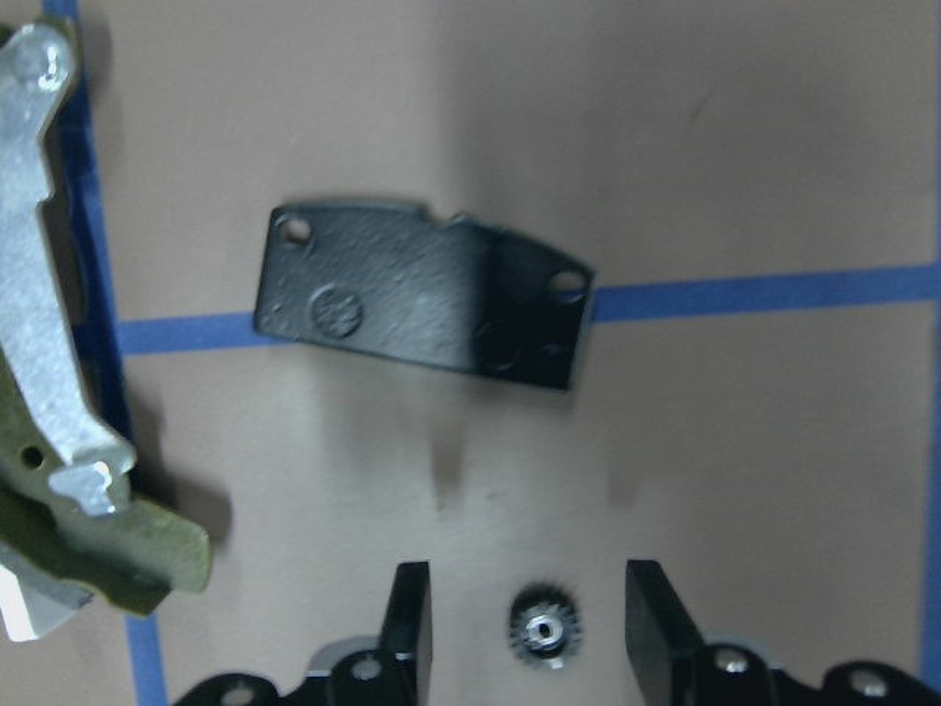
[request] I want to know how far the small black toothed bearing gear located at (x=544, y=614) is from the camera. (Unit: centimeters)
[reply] About 20.6 centimeters.
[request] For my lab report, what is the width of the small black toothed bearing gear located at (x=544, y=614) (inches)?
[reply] About 0.8 inches.
